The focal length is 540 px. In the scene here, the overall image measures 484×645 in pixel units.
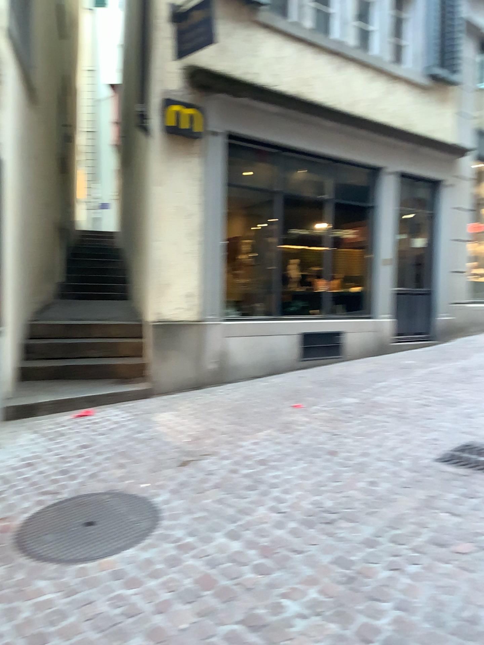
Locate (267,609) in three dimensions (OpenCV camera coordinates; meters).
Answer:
(0.10, 1.12, 2.05)

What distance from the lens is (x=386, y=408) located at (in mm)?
4570

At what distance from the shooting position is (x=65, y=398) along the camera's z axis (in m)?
4.87

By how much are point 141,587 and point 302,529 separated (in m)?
0.82

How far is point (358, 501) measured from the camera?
2891 mm

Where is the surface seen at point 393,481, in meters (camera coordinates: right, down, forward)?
(0.89, 0.97, 3.13)

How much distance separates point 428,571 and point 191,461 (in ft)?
5.67

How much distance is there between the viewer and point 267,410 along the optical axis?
4.61 metres

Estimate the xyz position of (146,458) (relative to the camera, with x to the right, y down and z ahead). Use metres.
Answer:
(-0.64, 0.96, 3.60)

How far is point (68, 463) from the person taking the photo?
3535 millimetres

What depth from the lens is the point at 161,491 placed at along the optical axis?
10.2ft

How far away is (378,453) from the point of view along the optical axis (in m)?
3.57

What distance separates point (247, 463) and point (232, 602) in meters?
1.38

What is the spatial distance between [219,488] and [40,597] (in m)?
1.17

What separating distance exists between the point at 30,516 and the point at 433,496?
217cm

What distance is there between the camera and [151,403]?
4910 mm

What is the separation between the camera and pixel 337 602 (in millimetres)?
2055
